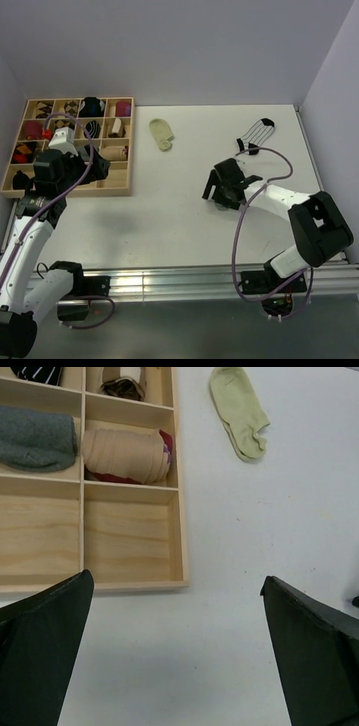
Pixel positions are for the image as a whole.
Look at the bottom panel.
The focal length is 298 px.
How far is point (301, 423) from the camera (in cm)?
51.8
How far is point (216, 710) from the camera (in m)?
0.36
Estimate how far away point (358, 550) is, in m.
0.50
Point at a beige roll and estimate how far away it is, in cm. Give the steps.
Position in the image: (126, 454)
Endpoints: (81, 455), (169, 456)
Apparent size = √((169 - 81)² + (456 - 455)²) = 88 px
True size ≈ 9.7 cm
Depth = focal length · true size / apparent size = 298 · 9.7 / 88 = 32.8 cm
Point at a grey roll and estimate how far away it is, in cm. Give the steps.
Position in the image: (24, 436)
Endpoints: (20, 469), (30, 409)
Apparent size = √((30 - 20)² + (469 - 409)²) = 61 px
True size ≈ 6.4 cm
Depth = focal length · true size / apparent size = 298 · 6.4 / 61 = 31.3 cm
